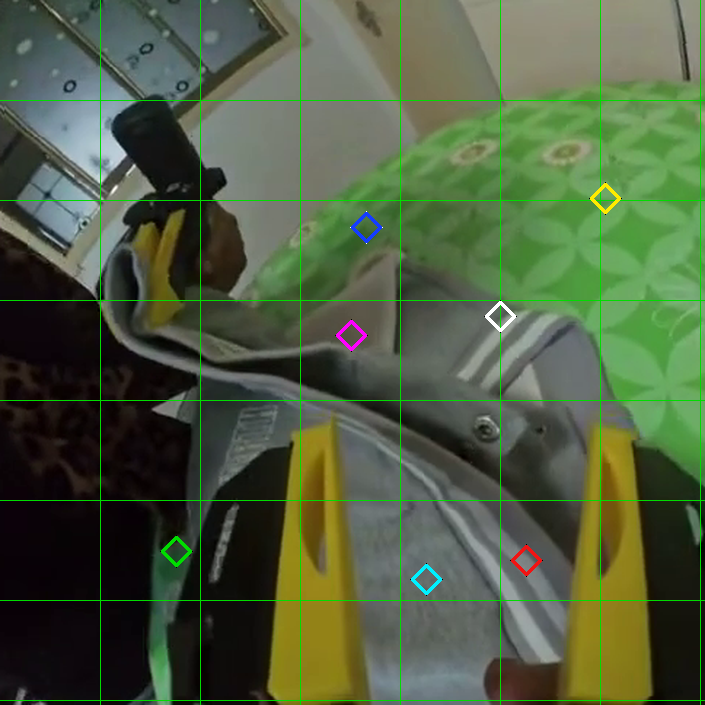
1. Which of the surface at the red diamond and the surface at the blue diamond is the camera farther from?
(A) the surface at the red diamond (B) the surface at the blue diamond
B
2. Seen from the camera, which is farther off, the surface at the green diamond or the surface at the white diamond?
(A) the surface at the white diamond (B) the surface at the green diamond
B
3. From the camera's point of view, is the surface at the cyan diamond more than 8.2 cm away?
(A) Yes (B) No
A
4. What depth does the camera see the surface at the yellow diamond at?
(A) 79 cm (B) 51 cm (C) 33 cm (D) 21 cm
C
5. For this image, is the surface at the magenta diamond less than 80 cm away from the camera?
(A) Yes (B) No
A
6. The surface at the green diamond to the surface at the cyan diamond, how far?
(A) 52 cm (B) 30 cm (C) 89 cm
B
